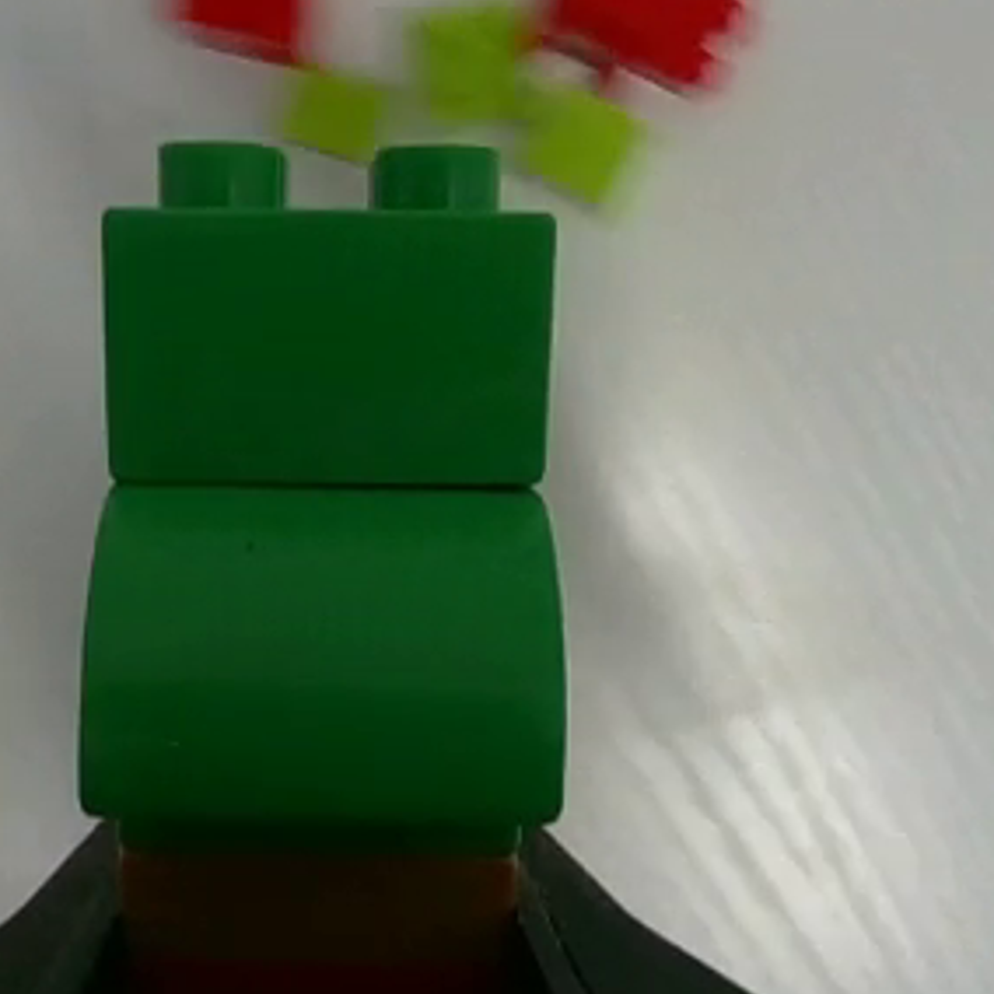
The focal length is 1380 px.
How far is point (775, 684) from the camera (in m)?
0.219
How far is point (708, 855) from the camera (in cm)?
22.4
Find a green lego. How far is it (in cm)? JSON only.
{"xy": [579, 148], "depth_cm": 20.0}
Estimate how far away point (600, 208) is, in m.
0.212
